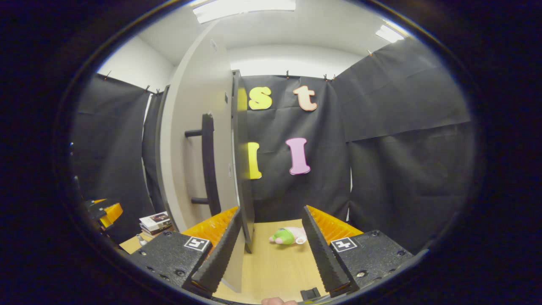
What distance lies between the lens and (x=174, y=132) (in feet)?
0.40

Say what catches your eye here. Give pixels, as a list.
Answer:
- tabletop (275,271)

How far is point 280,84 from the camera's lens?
1025 millimetres

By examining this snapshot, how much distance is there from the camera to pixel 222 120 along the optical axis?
13.91 inches

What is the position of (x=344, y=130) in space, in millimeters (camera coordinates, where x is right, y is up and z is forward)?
(593, 207, 975)

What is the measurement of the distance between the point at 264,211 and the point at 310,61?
5.465 feet

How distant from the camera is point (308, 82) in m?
1.02

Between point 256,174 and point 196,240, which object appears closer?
point 196,240

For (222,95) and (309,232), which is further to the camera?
(222,95)

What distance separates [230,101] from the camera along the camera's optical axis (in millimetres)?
468

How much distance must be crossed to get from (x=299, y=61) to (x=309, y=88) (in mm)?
443

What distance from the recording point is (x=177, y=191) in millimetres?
115

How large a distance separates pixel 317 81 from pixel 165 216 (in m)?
1.66

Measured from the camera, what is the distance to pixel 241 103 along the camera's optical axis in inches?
22.23

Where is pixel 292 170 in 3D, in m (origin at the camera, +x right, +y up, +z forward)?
(0.152, -0.143, 0.944)

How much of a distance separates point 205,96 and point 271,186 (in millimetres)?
826

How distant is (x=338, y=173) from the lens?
93.6 cm
